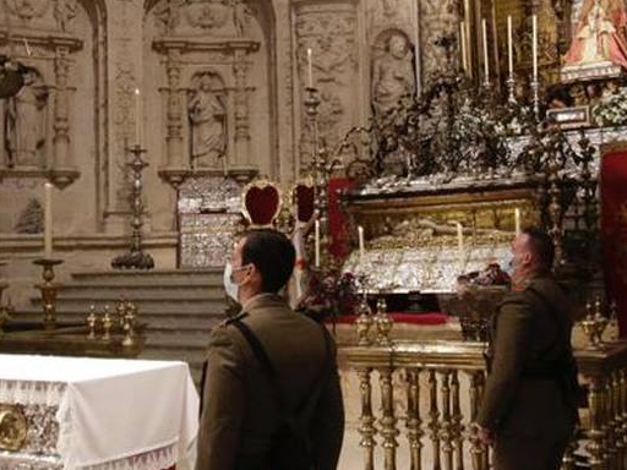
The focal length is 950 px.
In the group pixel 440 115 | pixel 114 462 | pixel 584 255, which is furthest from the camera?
pixel 440 115

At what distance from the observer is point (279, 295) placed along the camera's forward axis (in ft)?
8.93

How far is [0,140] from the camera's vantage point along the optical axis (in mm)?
12647

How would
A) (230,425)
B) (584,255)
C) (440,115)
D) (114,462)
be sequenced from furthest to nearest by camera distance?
(440,115) > (584,255) > (114,462) > (230,425)

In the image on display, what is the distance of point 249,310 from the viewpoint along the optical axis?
8.73 feet

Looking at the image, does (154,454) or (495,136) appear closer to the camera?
(154,454)

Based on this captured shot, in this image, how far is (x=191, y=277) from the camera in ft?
37.3

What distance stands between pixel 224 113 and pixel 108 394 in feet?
35.2

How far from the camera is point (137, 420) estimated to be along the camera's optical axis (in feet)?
12.8

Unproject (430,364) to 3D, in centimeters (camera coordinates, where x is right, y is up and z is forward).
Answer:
(62, -69, 515)

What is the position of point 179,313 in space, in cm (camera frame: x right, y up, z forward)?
(-150, -87, 1053)

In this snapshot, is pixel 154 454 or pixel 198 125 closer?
pixel 154 454

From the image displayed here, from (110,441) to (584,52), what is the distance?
34.1 ft

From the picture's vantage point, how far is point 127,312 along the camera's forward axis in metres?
6.62

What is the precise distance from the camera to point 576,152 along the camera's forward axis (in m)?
11.2

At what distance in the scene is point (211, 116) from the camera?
1407 cm

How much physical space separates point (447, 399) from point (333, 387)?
2.57 meters

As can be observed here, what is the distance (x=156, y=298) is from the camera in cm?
1109

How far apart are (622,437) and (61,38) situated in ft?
34.7

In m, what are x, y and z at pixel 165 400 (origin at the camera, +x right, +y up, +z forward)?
(-0.64, -0.71, 4.07)

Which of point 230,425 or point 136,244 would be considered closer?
point 230,425

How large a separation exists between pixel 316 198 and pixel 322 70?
97.4 inches

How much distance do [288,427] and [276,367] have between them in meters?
0.16
